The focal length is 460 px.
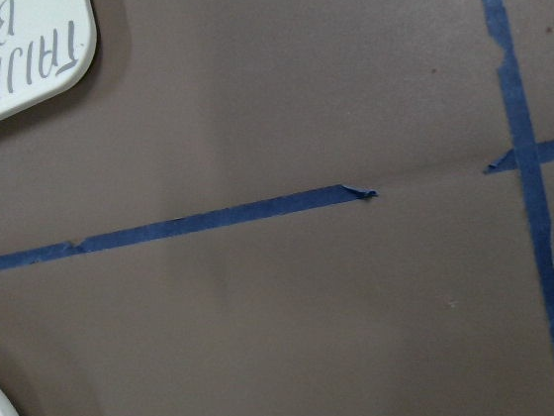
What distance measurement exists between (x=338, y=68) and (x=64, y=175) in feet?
0.617

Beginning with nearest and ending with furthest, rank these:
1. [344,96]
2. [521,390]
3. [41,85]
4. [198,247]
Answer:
[521,390] < [344,96] < [198,247] < [41,85]

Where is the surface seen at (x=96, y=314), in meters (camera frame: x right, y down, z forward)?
(-0.113, 0.067, 0.288)

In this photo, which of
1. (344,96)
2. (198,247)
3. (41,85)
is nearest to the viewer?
(344,96)

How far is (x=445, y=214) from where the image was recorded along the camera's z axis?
227 mm

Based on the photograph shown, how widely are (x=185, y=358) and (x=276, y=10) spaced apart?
207 millimetres

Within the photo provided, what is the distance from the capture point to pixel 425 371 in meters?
0.225

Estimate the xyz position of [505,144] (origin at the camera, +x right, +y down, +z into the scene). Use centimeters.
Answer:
(11.1, -3.1, 22.0)

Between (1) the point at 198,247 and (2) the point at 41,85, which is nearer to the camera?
(1) the point at 198,247

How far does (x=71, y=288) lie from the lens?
29.5 centimetres

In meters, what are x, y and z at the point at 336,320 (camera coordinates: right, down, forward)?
(0.032, 0.060, 0.241)

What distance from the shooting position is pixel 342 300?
241mm

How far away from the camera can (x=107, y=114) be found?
295mm

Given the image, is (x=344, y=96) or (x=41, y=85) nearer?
(x=344, y=96)

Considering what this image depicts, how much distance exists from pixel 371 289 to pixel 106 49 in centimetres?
22.3

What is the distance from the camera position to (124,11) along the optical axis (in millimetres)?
296

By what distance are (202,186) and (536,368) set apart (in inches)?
7.79

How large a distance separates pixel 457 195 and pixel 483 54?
0.234ft

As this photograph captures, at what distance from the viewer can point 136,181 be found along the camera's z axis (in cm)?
28.5

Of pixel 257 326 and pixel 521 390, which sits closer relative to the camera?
pixel 521 390

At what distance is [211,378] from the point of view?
26.2 cm

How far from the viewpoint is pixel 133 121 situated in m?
0.289

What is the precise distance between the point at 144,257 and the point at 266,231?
0.080 m
